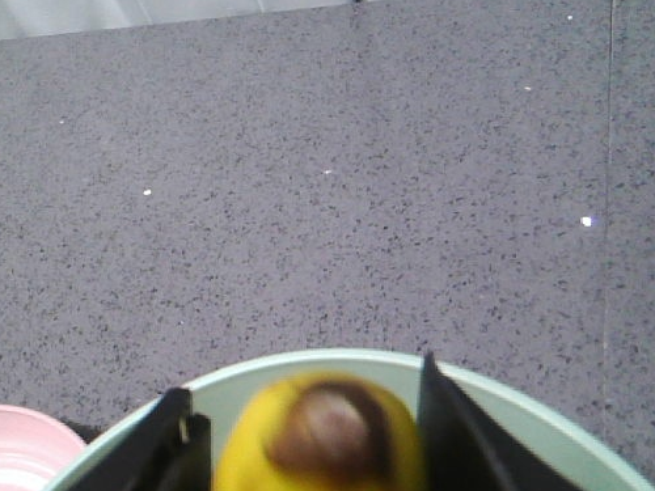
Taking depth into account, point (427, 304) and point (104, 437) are 6.8 inches apart.
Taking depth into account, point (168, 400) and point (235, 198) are 12.1 inches apart.
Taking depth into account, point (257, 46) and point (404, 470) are 18.4 inches apart.
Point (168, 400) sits 4.1 inches from the camera.
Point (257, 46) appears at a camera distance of 20.7 inches.
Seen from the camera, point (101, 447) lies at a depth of 7.4 inches.
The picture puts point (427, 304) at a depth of 12.5 inches.
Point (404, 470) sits 4.2 inches from the camera.
